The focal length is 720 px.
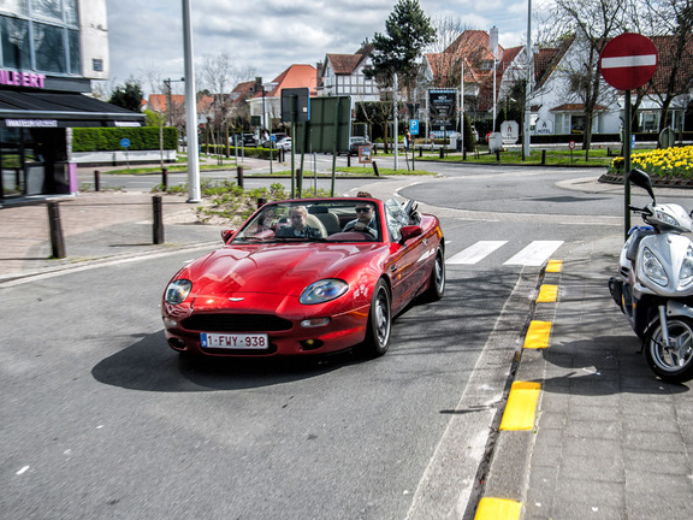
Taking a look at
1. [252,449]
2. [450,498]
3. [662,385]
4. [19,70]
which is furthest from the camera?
[19,70]

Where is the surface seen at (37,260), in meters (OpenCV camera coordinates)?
(-5.00, 0.01, 11.79)

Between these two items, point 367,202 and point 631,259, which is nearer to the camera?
point 631,259

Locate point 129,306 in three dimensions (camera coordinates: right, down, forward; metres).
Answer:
(-2.48, 0.53, 8.30)

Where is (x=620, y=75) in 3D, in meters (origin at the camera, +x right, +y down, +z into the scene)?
(2.86, -1.93, 7.49)

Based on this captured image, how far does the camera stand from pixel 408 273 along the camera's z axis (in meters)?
6.91

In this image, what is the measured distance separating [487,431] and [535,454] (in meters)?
0.51

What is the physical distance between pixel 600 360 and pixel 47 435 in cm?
392

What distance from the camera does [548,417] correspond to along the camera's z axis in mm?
4353

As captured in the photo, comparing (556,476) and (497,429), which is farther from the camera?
(497,429)

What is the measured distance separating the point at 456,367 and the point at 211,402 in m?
1.94

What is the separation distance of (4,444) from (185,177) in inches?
1215

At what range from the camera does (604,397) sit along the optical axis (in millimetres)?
4675

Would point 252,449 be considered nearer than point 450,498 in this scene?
No

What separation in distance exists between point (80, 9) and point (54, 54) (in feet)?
6.59

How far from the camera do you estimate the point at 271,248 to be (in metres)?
6.51

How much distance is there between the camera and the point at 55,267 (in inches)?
441

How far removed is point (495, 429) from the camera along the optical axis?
432 cm

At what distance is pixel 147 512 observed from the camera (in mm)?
3385

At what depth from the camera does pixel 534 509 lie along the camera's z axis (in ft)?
10.6

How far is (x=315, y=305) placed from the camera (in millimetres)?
5356

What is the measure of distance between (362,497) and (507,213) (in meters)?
15.4

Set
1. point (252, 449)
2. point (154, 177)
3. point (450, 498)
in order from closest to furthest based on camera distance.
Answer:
point (450, 498), point (252, 449), point (154, 177)
